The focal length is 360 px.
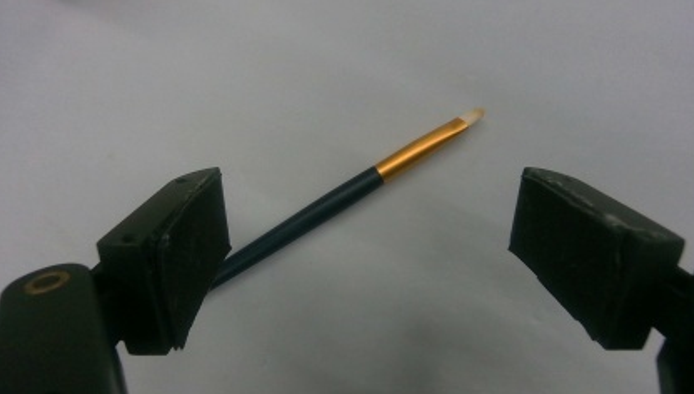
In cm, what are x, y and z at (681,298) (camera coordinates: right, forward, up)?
(5.9, 6.4, -1.8)

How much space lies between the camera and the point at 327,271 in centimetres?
12.8

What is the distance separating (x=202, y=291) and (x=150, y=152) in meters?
0.07

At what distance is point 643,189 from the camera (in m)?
0.13

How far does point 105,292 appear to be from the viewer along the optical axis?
0.217ft

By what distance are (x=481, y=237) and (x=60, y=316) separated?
0.381 feet

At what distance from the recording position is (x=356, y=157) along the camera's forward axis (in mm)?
132

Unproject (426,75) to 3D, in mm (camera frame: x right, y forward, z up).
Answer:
(30, 135, 45)

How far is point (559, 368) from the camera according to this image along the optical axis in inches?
4.75

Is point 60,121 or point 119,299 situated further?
point 60,121

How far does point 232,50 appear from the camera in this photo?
0.14 metres

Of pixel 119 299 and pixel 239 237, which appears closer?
pixel 119 299

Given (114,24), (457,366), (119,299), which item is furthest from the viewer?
(114,24)

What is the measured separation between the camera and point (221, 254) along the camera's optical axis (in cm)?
9.6

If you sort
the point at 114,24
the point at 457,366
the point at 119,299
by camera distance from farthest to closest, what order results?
the point at 114,24 → the point at 457,366 → the point at 119,299

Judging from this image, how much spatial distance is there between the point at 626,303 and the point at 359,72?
0.11 m

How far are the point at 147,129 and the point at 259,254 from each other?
0.07 m

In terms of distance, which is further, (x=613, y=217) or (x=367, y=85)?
(x=367, y=85)

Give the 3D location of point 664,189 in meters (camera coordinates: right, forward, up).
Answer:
(0.111, 0.126, 0.003)

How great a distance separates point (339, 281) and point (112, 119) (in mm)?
106

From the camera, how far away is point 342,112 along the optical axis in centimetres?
13.5

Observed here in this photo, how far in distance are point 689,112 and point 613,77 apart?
28mm

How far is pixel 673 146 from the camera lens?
0.13 m
